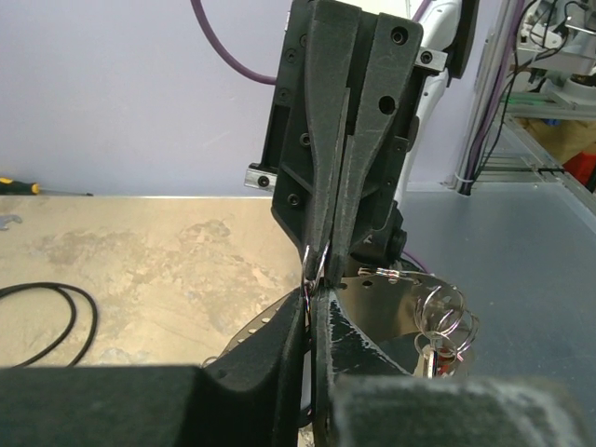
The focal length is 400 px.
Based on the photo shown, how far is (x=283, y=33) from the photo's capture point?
651mm

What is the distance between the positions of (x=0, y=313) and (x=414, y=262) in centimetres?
57.7

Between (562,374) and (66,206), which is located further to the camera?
(66,206)

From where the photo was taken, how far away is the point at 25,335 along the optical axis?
0.518 m

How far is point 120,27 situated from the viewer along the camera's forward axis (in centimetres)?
64.6

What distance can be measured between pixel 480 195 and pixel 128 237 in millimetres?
673

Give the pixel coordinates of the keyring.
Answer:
(443,303)

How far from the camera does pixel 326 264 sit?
13.9 cm

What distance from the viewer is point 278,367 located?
7.7 centimetres

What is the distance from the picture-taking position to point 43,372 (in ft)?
0.117

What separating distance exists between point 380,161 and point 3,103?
0.766 metres

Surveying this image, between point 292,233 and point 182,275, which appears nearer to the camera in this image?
point 292,233

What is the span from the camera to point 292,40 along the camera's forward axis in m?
0.191

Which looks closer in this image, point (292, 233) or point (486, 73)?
point (292, 233)

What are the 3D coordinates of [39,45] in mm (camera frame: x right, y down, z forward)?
(-400, -278, 662)

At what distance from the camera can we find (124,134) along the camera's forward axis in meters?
0.755

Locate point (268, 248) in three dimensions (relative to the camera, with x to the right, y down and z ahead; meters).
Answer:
(-0.046, 0.041, 0.663)

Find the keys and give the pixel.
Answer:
(440,352)

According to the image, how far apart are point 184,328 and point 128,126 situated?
40.8cm
